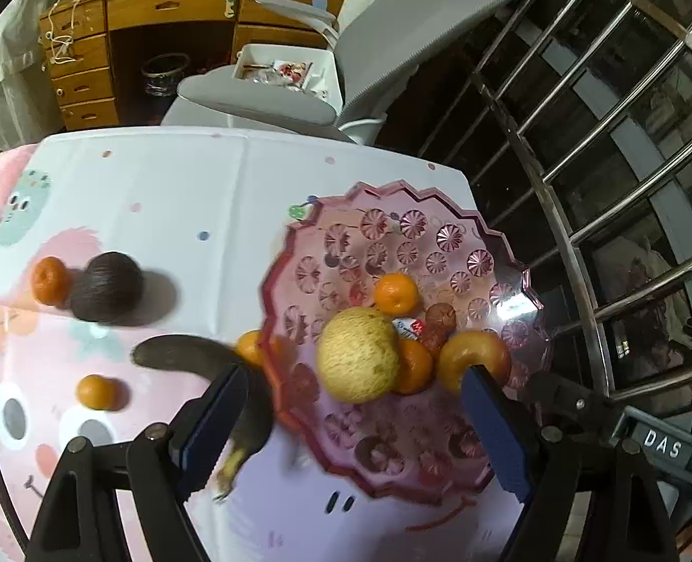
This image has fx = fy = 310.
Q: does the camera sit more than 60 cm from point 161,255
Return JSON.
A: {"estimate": false}
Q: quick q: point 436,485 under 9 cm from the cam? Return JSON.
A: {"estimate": false}
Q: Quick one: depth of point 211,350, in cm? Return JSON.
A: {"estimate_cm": 20.6}
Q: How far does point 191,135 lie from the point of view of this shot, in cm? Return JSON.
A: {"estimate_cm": 32.0}
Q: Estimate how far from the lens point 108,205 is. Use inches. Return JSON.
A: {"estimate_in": 10.0}
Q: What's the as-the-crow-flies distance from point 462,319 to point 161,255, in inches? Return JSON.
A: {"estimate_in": 12.2}
